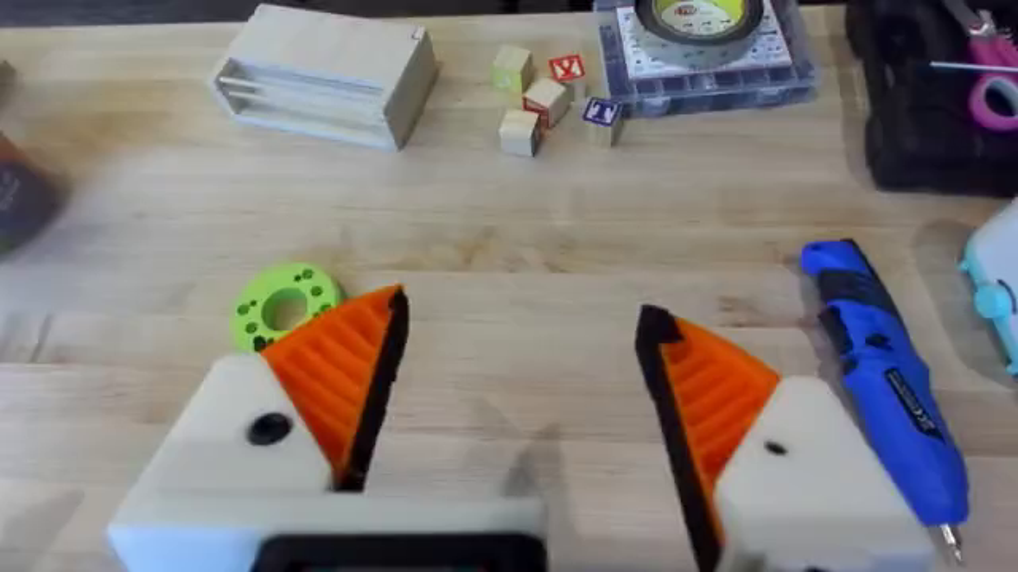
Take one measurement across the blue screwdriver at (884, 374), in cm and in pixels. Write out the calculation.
True span ≈ 21.1 cm
Endpoints: (828, 242), (953, 536)
Span in pixels = √((953 − 828)² + (536 − 242)²) = 319 px
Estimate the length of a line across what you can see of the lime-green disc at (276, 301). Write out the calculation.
True span ≈ 8.5 cm
Endpoints: (231, 328), (326, 272)
Span in pixels = √((326 − 231)² + (328 − 272)²) = 110 px
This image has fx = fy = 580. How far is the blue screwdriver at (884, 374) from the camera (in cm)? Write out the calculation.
Depth = focal length × true span ÷ span in pixels = 580 × 21.1 ÷ 319 = 38.4 cm
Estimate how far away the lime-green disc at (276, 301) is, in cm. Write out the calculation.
Depth = focal length × true span ÷ span in pixels = 580 × 8.5 ÷ 110 = 44.8 cm
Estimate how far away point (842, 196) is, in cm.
49.7
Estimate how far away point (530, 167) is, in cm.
53.5
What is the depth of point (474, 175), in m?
0.54
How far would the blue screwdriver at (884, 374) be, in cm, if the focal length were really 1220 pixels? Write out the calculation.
Depth = focal length × true span ÷ span in pixels = 1220 × 21.1 ÷ 319 = 80.7 cm
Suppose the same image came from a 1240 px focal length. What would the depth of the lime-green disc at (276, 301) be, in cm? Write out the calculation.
Depth = focal length × true span ÷ span in pixels = 1240 × 8.5 ÷ 110 = 95.8 cm
